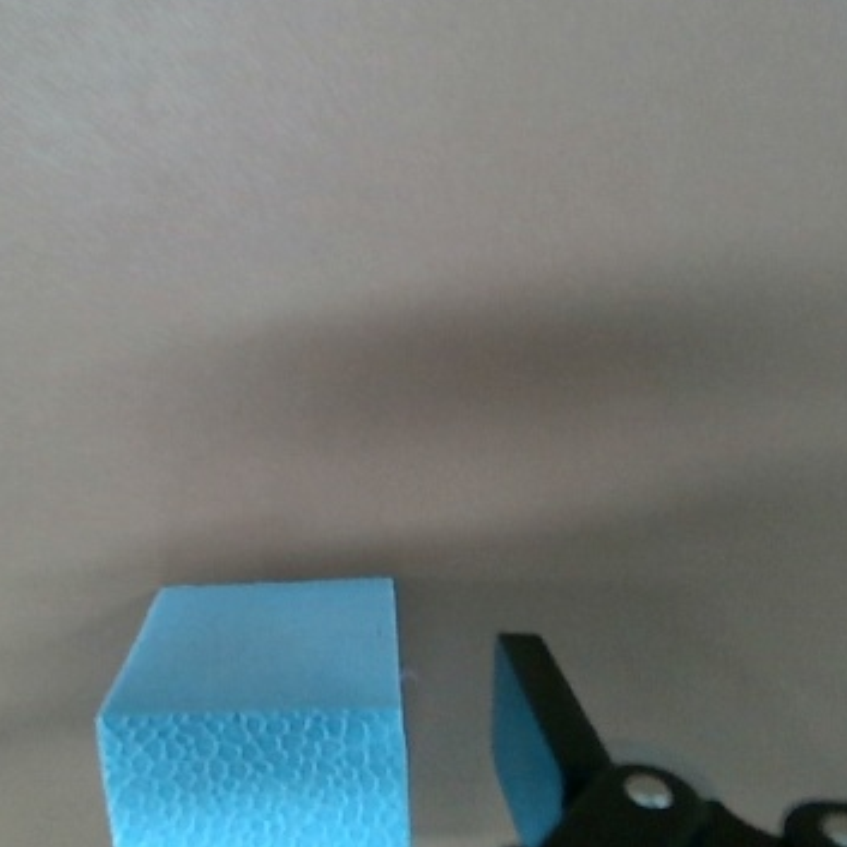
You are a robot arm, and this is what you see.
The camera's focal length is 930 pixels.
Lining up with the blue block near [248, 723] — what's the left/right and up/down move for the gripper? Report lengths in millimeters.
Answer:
Right: 3 mm / down: 16 mm
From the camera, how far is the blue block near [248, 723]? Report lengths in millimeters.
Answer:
170 mm
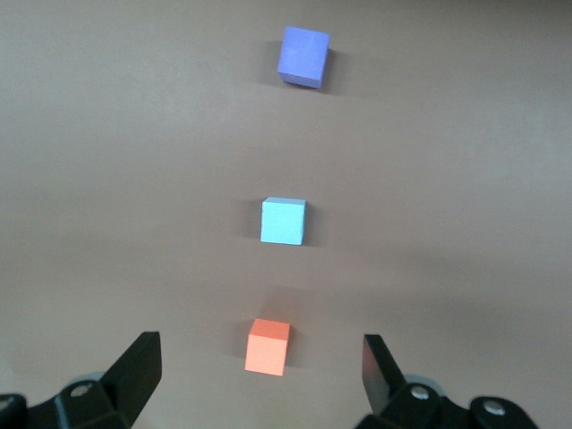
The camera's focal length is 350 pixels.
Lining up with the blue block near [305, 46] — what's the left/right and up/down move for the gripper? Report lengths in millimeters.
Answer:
Right: 37 mm / up: 251 mm
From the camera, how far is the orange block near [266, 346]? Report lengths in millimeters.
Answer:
548 mm
